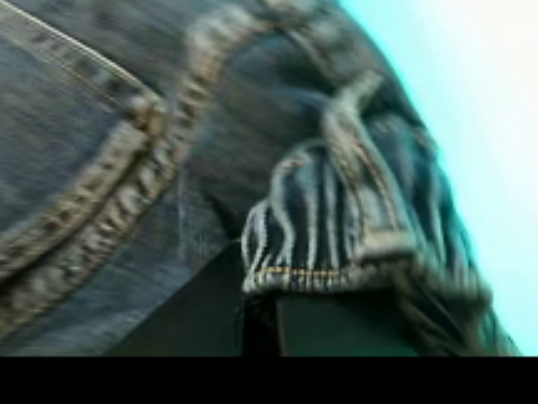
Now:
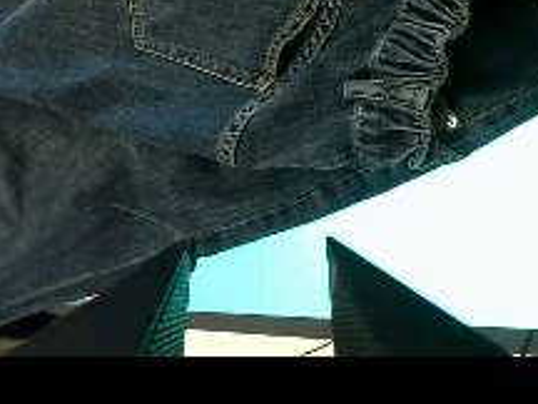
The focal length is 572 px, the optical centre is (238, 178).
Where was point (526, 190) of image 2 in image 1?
out of view
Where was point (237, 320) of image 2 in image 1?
out of view
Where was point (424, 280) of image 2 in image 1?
out of view
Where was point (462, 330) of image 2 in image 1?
on the gripper
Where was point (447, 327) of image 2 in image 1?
on the gripper
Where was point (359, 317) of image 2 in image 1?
on the gripper
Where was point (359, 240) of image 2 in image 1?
out of view
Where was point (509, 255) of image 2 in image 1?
out of view
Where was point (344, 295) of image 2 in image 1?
on the gripper
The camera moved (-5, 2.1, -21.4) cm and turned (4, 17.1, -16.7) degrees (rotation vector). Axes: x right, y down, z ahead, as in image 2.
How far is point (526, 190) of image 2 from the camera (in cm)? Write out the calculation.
Match in image 1: out of view, so can't triangulate
Depth ≈ 34.1 cm
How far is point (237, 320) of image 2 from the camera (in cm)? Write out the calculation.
Match in image 1: out of view, so can't triangulate
Depth ≈ 46.7 cm
